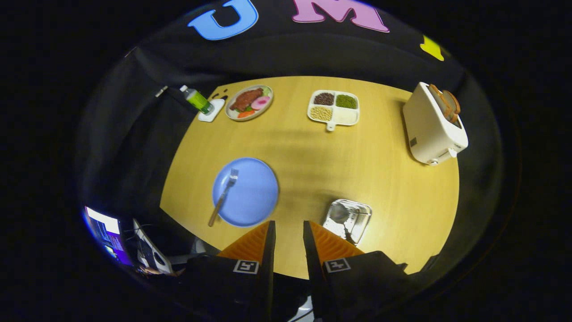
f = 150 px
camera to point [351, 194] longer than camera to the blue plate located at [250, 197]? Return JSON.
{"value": false}
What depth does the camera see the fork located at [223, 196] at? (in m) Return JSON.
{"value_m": 0.397}
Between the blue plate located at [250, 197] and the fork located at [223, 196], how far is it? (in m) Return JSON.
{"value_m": 0.089}
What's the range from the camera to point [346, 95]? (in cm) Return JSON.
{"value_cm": 42.1}
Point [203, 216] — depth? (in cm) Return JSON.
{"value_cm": 41.2}
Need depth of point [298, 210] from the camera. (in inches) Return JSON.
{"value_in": 14.0}
